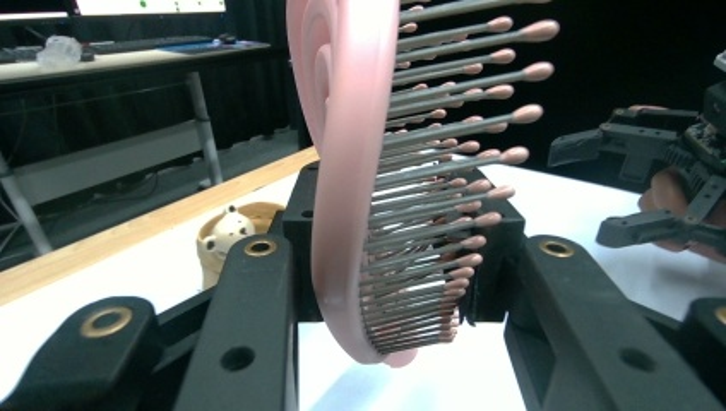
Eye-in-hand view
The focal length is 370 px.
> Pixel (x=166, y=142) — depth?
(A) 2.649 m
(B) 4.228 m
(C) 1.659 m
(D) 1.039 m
C
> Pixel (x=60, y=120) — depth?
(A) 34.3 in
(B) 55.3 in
B
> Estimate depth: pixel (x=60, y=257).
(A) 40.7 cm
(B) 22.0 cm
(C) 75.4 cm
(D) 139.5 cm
A
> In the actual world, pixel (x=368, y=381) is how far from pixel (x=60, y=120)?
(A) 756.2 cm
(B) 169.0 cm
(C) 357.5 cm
B
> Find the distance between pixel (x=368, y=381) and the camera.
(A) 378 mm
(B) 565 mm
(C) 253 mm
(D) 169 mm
C
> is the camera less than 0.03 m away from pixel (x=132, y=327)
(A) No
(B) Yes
A
